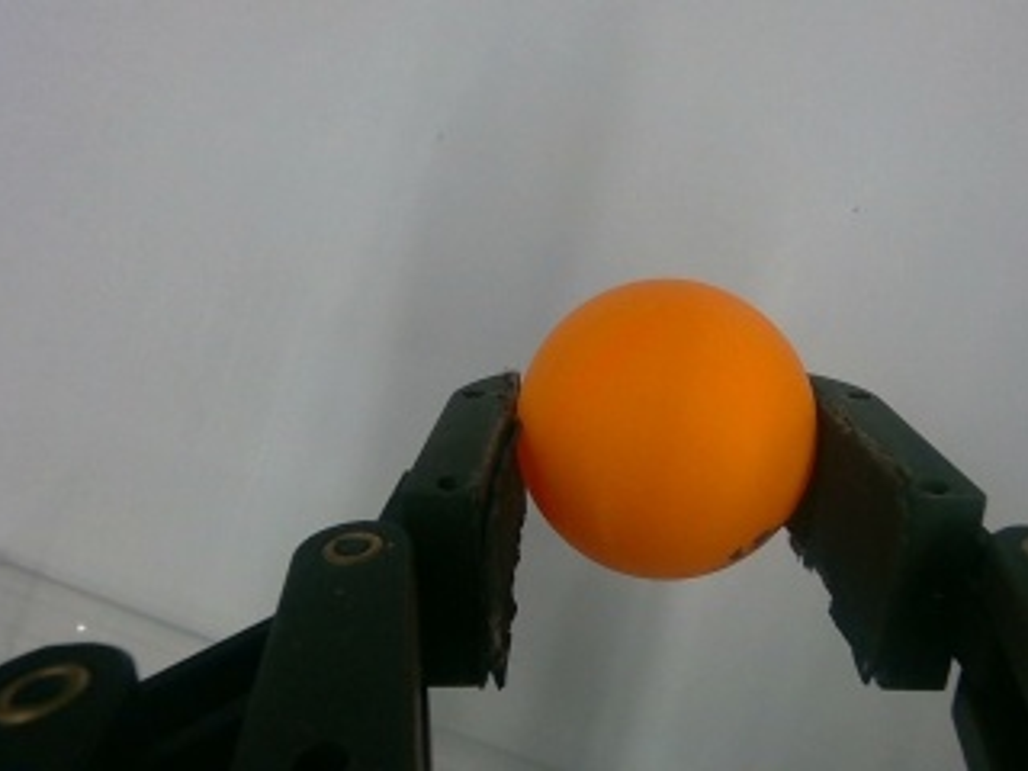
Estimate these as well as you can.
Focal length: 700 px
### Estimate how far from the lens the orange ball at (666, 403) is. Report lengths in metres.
0.07 m

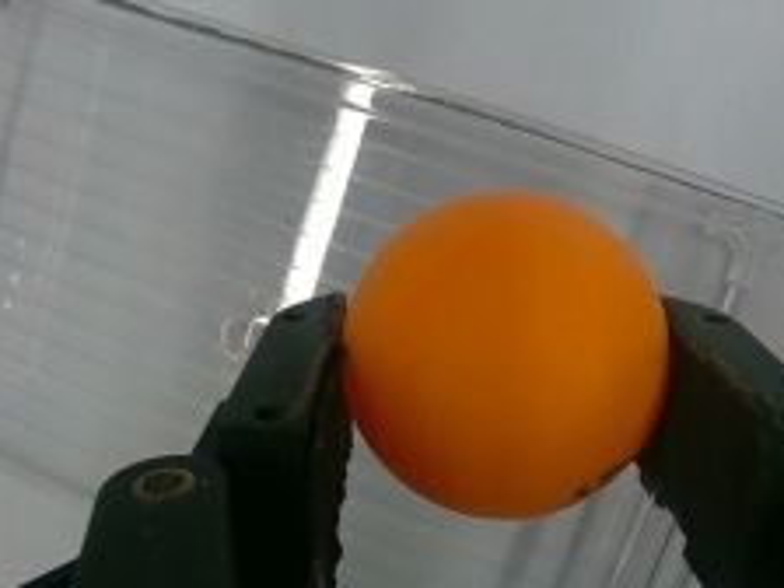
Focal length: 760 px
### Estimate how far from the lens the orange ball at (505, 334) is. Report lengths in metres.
0.07 m

